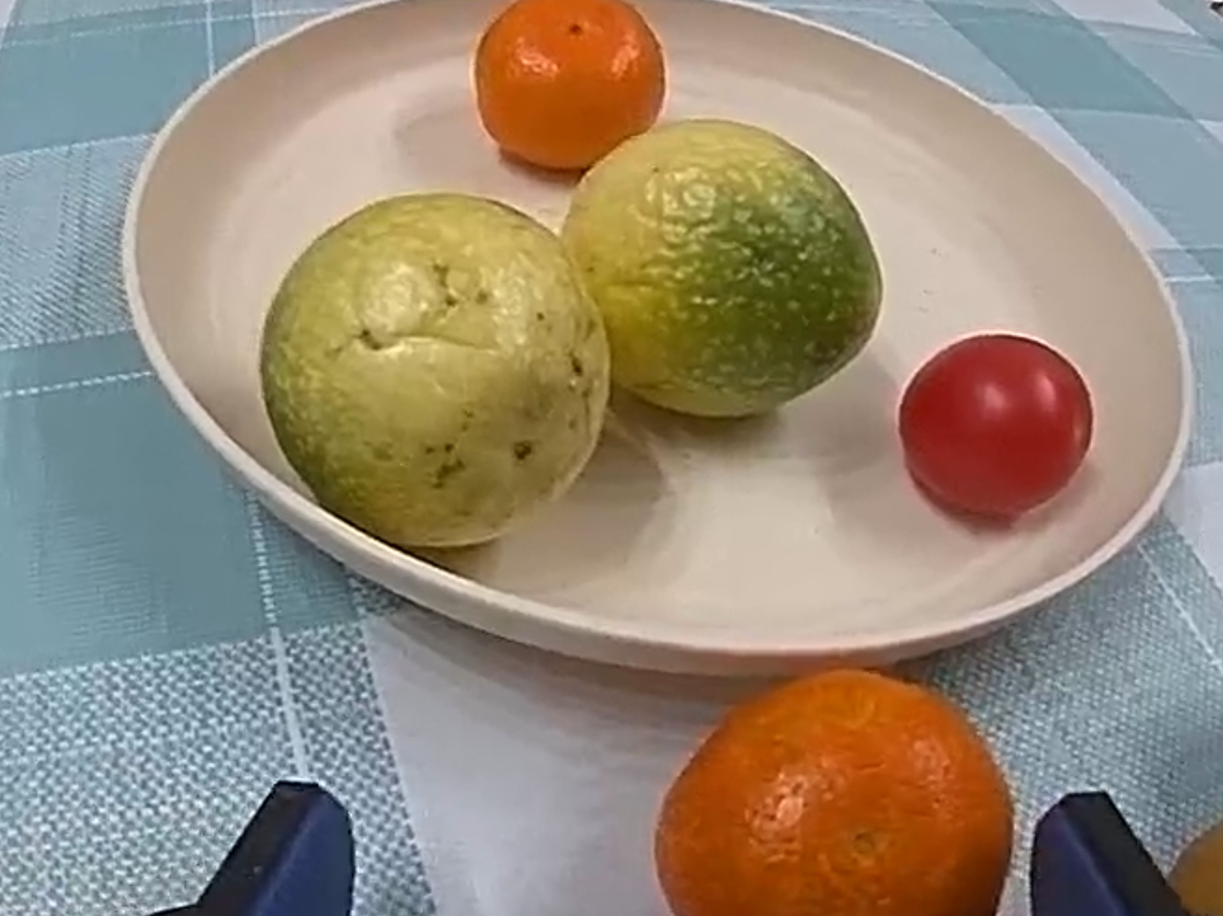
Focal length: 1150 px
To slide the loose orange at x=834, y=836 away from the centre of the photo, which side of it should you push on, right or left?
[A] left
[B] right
A

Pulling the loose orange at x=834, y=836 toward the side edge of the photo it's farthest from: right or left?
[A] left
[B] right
A

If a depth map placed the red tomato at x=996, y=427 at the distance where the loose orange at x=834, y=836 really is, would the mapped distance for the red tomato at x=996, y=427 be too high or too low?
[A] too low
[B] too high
A

